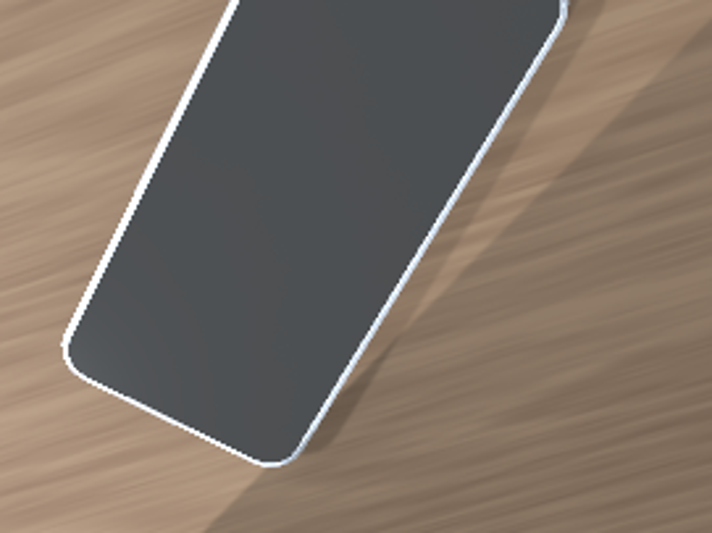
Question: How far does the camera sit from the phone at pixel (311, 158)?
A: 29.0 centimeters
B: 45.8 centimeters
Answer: A: 29.0 centimeters

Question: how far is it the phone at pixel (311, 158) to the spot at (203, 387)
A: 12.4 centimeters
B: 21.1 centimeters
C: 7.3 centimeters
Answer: C: 7.3 centimeters

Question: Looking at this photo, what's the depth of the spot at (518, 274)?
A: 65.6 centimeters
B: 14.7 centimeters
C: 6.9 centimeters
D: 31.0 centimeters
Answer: D: 31.0 centimeters

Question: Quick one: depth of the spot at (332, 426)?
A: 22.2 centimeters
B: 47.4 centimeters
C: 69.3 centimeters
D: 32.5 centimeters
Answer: D: 32.5 centimeters

